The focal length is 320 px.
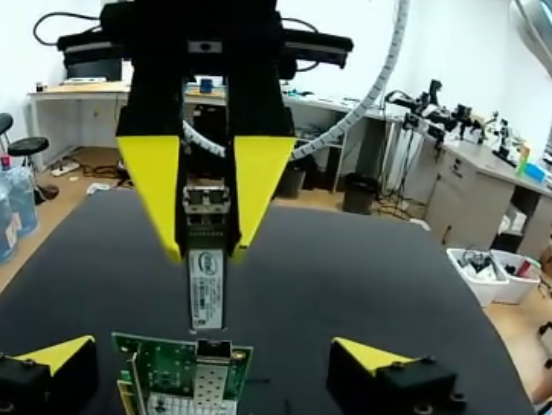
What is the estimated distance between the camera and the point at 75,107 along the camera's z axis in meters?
2.668

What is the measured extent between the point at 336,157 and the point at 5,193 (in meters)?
2.408

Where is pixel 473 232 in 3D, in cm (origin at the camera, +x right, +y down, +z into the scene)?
(124.3, 13.2, 171.9)

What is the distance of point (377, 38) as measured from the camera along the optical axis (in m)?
2.522

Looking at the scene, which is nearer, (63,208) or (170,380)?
(170,380)

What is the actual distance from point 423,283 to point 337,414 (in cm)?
28.1

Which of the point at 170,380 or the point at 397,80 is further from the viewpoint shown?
the point at 397,80

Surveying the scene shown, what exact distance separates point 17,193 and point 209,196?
186.2 cm

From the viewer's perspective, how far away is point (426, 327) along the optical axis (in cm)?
37.4

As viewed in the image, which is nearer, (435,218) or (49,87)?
(435,218)

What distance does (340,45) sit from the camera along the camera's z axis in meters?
0.140

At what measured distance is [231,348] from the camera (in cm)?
12.9

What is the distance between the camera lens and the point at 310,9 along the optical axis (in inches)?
95.41

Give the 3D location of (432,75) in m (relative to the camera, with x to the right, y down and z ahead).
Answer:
(1.505, -1.211, 2.562)

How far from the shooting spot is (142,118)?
10.2 centimetres

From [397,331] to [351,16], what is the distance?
283.1 centimetres

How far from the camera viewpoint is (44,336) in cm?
24.8
